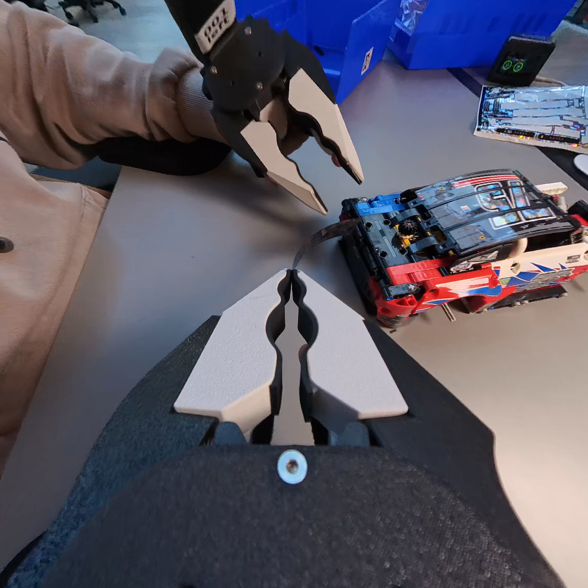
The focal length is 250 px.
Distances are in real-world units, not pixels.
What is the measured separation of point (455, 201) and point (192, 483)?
0.771 feet

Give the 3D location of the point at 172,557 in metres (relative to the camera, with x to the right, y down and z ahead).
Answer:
(-0.019, 0.041, 0.039)

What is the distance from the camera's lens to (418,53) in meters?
0.474

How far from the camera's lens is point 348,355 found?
3.13 inches

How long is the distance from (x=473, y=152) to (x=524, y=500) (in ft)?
1.297

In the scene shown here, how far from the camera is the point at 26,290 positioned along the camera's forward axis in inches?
7.17

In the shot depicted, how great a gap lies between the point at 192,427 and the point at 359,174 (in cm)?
22.3

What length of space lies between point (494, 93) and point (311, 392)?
61.8 centimetres

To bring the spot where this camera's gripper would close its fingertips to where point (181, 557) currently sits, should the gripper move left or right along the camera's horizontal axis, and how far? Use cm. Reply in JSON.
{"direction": "left", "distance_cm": 1.8}

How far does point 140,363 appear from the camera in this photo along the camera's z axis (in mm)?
193

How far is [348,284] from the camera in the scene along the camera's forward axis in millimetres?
232

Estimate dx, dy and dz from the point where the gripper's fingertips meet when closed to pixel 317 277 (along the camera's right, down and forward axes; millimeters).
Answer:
(23, -2, 84)

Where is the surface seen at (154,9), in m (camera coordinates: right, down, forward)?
(-1.799, -3.683, 3.188)

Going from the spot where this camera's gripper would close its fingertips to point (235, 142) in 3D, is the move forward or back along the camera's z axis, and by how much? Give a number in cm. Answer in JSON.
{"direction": "forward", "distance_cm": 6.5}

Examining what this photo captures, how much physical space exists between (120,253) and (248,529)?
0.919 ft

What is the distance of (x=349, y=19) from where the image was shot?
504 mm

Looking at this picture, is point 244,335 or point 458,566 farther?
point 244,335

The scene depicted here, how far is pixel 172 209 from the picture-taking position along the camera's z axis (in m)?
0.285

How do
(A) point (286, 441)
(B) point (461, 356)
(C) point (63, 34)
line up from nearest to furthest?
1. (A) point (286, 441)
2. (B) point (461, 356)
3. (C) point (63, 34)

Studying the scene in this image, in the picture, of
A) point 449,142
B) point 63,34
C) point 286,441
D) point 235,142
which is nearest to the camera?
point 286,441

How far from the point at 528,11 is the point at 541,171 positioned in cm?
37.0

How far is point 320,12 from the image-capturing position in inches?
20.27

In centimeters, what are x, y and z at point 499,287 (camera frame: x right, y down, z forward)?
(15.4, -0.5, 18.6)

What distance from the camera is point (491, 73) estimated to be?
462 millimetres

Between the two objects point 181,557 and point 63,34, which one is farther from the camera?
point 63,34

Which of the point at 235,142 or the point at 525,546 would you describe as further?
the point at 235,142

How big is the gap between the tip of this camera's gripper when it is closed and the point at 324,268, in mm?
95
